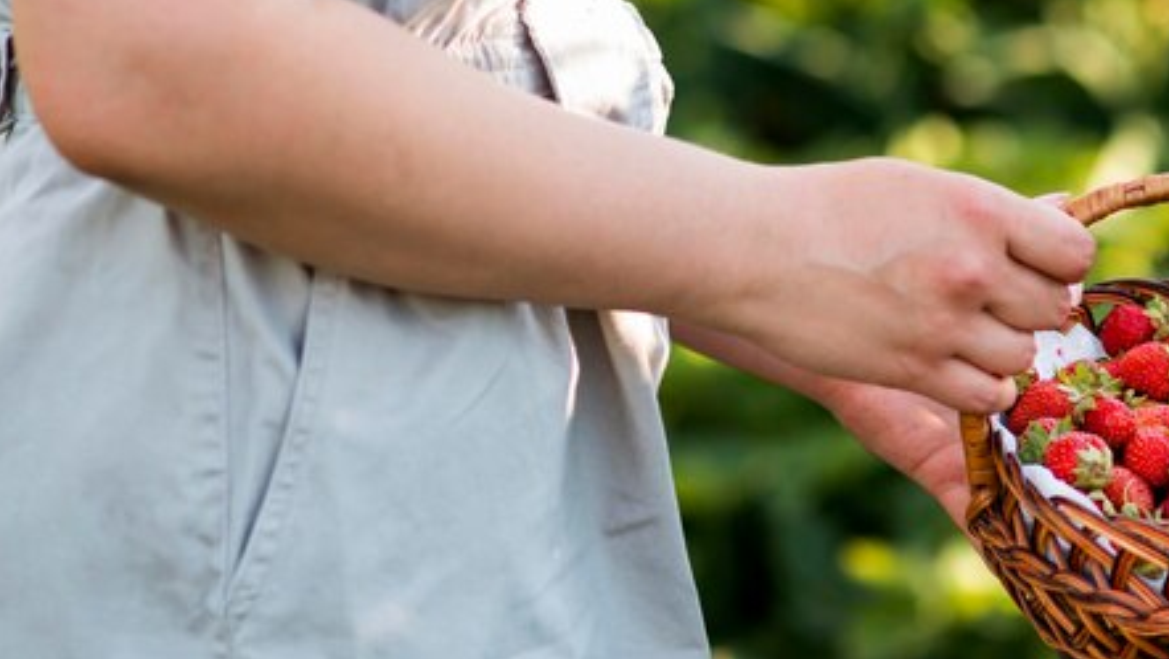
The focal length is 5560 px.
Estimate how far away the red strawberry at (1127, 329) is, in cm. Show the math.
Opposite edges: (1100, 342), (1152, 317)
Actual span ~ 2.2 cm
Apparent span = sqrt((1152 - 1100)**2 + (342 - 317)**2) = 58 px
Distance = focal length * actual span / apparent span = 5560 * 2.2 / 58 = 210.9 cm
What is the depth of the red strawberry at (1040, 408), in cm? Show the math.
Opposite edges: (1006, 425), (1072, 401)
Actual span ~ 2.6 cm
Apparent span = sqrt((1072 - 1006)**2 + (425 - 401)**2) = 70 px
Distance = focal length * actual span / apparent span = 5560 * 2.6 / 70 = 206.5 cm
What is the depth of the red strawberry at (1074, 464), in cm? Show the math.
Opposite edges: (1044, 461), (1113, 461)
Actual span ~ 2.5 cm
Apparent span = 1113 - 1044 = 69 px
Distance = focal length * actual span / apparent span = 5560 * 2.5 / 69 = 201.4 cm
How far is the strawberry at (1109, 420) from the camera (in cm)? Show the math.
Opposite edges: (1085, 411), (1130, 439)
Actual span ~ 2.0 cm
Apparent span = sqrt((1130 - 1085)**2 + (439 - 411)**2) = 53 px
Distance = focal length * actual span / apparent span = 5560 * 2.0 / 53 = 209.8 cm
